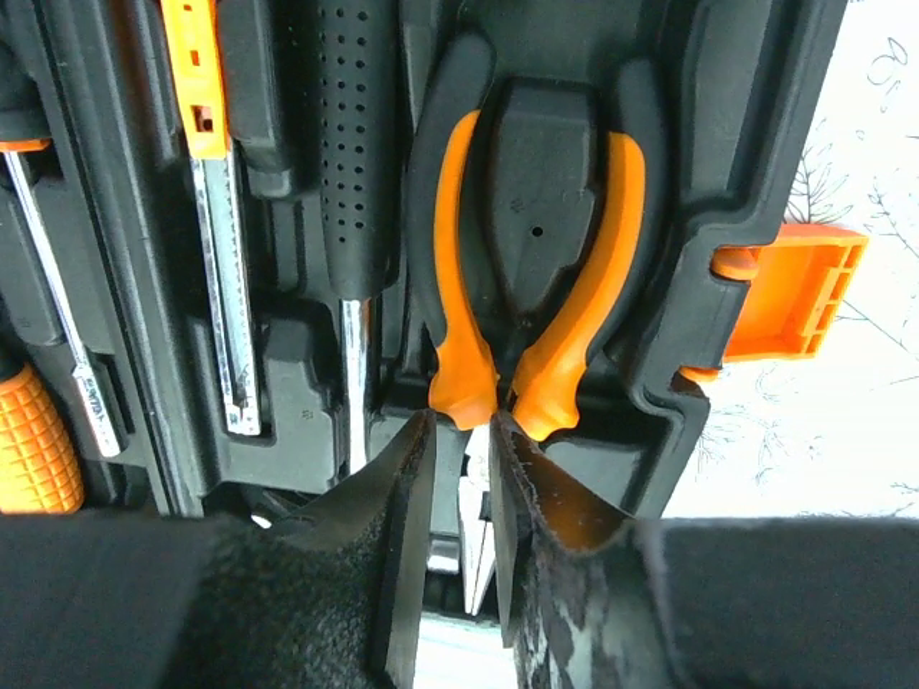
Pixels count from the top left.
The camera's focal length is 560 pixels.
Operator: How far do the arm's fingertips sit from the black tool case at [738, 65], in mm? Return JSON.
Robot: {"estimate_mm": 101}
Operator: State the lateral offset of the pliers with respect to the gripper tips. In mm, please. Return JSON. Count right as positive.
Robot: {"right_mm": 24}
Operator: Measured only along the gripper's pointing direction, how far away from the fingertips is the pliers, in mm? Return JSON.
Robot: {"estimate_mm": 10}
